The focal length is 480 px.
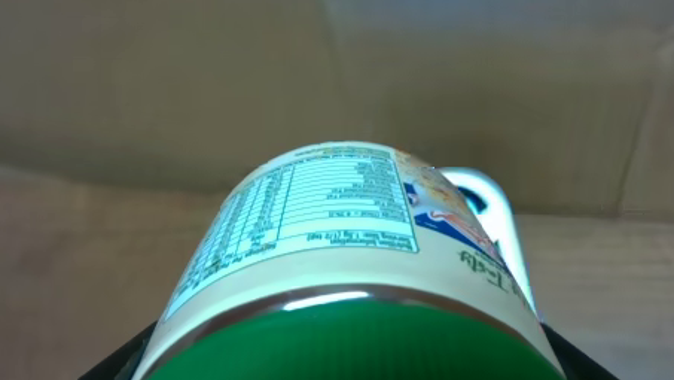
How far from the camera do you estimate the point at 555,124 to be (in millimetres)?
236

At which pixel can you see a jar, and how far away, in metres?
(332, 227), 0.078 metres

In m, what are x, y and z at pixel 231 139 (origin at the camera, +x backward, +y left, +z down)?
(-0.317, 0.068, -0.033)

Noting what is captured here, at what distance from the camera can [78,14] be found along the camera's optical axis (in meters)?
0.26

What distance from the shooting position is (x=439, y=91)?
239 mm

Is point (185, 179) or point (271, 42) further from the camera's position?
point (185, 179)

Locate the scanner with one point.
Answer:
(508, 221)

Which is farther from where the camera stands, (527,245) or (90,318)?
(90,318)

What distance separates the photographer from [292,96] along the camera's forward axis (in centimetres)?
26.9

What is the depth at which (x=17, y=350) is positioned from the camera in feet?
1.04

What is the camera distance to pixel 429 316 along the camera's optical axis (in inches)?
2.46

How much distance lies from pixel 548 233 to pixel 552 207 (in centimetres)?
1.9

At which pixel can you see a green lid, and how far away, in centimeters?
(350,367), 5.7 centimeters

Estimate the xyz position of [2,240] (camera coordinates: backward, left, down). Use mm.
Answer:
(-386, 260, 39)

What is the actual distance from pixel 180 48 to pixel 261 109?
0.180 feet

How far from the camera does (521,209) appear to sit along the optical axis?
291mm

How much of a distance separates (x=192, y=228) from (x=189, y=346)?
290 mm

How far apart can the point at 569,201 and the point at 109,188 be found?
1.115ft

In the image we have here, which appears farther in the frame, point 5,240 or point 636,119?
point 5,240

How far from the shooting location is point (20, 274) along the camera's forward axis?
358mm
